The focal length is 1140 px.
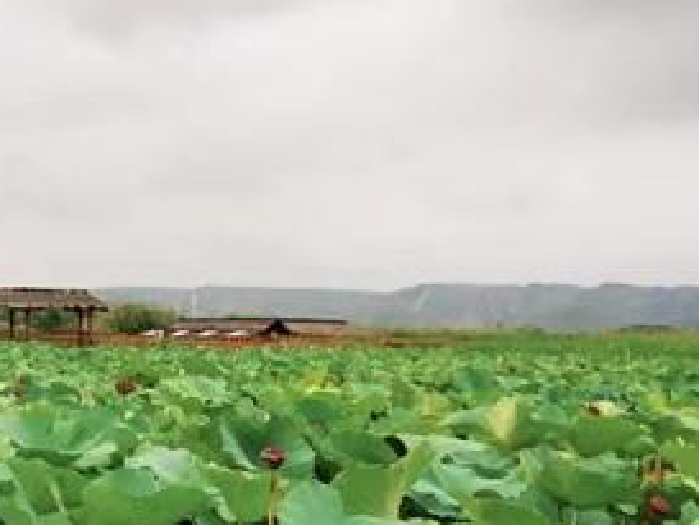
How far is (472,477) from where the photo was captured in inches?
95.9

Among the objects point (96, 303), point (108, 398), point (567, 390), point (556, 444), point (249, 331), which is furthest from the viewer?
point (249, 331)

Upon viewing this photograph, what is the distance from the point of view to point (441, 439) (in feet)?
9.54

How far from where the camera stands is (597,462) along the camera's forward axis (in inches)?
113

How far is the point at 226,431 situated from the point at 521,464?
67 centimetres

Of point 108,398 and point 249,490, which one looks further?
point 108,398

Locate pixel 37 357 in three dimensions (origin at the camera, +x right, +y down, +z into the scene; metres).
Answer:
(-3.59, 1.10, 12.82)

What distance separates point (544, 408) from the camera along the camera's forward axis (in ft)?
13.5

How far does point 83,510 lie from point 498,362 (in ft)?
37.5

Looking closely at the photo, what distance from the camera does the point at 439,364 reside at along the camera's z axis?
12580mm

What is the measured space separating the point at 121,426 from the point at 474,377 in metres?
3.27

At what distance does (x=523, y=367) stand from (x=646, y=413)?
6664mm

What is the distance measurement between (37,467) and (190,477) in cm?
32

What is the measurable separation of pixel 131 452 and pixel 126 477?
0.98m

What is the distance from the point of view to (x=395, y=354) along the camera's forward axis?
16798 millimetres

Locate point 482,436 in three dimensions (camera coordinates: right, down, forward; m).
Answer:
(0.36, 0.49, 3.29)

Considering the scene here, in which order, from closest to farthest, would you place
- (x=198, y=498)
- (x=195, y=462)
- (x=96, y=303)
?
1. (x=198, y=498)
2. (x=195, y=462)
3. (x=96, y=303)

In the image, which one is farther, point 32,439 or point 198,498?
point 32,439

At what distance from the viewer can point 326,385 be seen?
598 cm

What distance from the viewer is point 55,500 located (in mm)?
1808

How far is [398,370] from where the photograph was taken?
9.97 meters

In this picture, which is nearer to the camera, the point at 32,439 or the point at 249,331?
the point at 32,439

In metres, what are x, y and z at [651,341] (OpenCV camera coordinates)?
(10.68, 2.84, 42.95)
